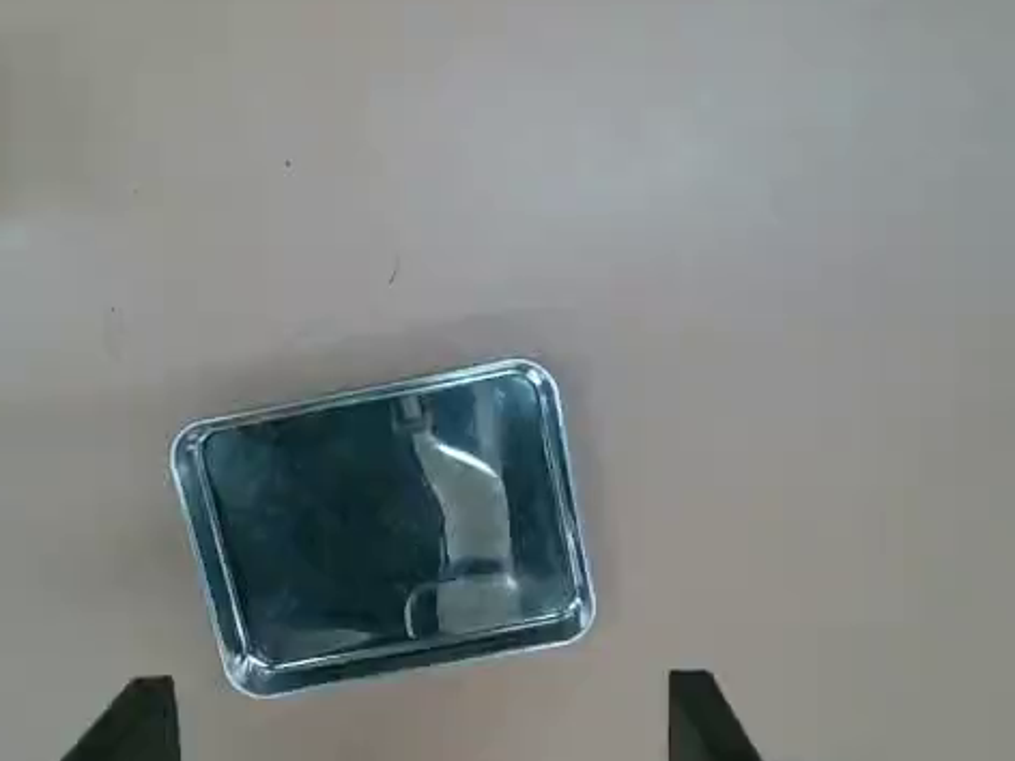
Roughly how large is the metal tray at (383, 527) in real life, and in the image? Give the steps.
Actual size ~ 26.4 cm
Edges: (201, 561), (572, 495)
Size in the image = sqrt((572 - 201)**2 + (561 - 495)**2) = 377 px
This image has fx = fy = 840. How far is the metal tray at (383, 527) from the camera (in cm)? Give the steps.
Distance = focal length * actual size / size in the image = 840 * 26.4 / 377 = 58.8 cm
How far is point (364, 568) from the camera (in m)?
0.587
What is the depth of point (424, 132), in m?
0.544
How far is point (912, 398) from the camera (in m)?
0.571
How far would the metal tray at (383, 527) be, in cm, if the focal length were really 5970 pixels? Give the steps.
Distance = focal length * actual size / size in the image = 5970 * 26.4 / 377 = 418.1 cm
